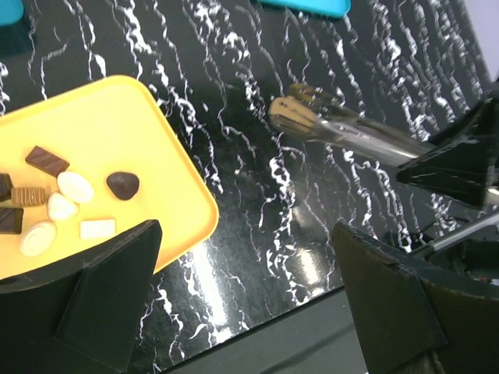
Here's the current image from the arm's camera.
> Measuring x from the photo's centre, increasing to the right, is the orange tray seen at x=106, y=126's horizontal error negative or positive?
Negative
> For a person standing where the camera is and facing the same way, which hand, right or left, is farther from the ridged brown chocolate seen at x=25, y=196?
Right
